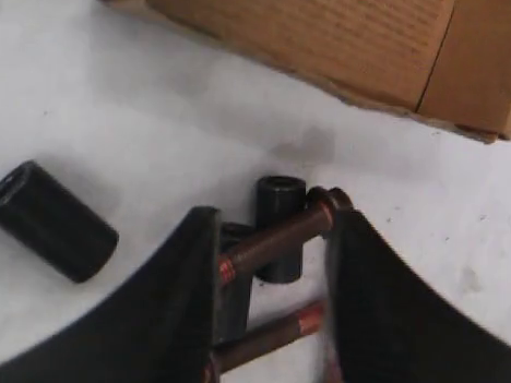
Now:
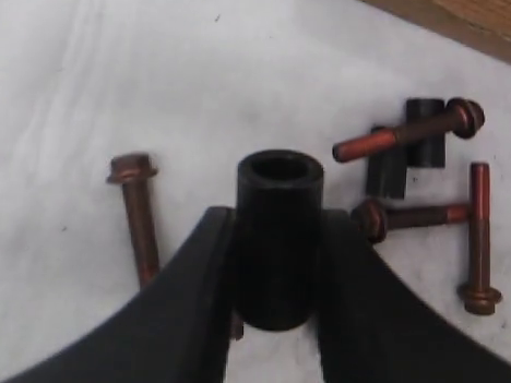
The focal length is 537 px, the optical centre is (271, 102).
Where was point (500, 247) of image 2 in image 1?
hidden
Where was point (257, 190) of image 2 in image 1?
moved
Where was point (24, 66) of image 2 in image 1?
out of view
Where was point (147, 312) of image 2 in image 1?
on the gripper
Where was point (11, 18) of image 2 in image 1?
out of view
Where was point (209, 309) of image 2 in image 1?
on the gripper
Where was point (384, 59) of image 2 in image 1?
[230, 125]
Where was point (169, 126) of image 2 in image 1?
out of view
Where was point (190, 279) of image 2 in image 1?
on the gripper
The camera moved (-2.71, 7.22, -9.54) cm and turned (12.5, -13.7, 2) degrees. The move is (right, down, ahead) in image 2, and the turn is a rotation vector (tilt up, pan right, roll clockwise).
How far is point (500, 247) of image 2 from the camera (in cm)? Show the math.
Same point in image 1: hidden, so can't triangulate
Depth by eye ≈ 29.3 cm
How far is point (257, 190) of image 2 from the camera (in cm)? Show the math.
Same point in image 1: it moved, so can't triangulate
Depth by eye ≈ 10.3 cm
